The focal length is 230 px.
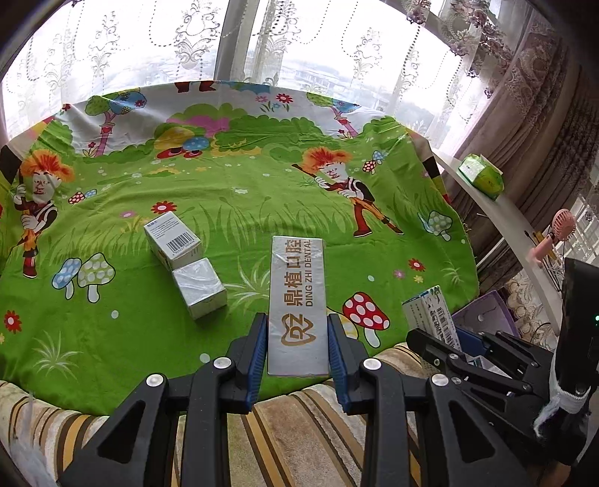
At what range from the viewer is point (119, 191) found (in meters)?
0.29

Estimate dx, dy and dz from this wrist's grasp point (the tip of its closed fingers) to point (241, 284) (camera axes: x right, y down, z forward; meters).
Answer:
(-0.059, -0.007, 0.120)

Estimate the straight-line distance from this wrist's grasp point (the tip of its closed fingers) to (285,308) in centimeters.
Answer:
1.9

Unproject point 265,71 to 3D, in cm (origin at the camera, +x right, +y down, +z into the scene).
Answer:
(-7.7, -48.6, 45.0)

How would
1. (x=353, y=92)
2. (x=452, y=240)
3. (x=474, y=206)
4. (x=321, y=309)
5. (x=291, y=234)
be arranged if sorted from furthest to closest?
(x=474, y=206), (x=353, y=92), (x=452, y=240), (x=291, y=234), (x=321, y=309)

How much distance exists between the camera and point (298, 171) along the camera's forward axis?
43.2cm

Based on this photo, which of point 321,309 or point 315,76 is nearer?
point 321,309

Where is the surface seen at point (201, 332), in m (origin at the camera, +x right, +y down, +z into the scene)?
(-0.092, 0.071, 0.205)

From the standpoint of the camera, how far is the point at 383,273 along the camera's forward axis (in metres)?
0.31

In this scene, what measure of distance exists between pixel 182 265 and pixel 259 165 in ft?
0.92

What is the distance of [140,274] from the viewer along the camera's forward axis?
0.22 metres

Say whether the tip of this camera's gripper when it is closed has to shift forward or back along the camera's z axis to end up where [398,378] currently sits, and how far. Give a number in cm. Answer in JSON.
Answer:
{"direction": "back", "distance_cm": 6.5}

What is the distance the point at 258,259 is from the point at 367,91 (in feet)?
2.09

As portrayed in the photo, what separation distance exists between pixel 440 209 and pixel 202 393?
1.603 feet

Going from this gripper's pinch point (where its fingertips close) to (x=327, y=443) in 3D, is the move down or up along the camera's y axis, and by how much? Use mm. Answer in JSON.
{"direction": "down", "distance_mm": 85}

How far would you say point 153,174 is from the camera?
1.113 ft

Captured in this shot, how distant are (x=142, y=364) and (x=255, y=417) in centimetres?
11.8

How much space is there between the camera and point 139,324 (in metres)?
0.19

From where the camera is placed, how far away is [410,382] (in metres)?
0.07

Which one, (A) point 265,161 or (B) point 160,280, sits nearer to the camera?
(B) point 160,280

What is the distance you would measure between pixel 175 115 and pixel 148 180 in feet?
0.65

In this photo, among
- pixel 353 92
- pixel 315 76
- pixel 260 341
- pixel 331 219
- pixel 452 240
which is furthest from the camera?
pixel 353 92

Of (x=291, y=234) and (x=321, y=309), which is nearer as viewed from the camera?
(x=321, y=309)

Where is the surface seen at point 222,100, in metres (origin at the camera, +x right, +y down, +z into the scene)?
(-0.172, -0.373, 0.433)

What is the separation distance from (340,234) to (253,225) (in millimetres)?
128

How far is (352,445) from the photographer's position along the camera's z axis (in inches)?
4.36

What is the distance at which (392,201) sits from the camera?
1.354 ft
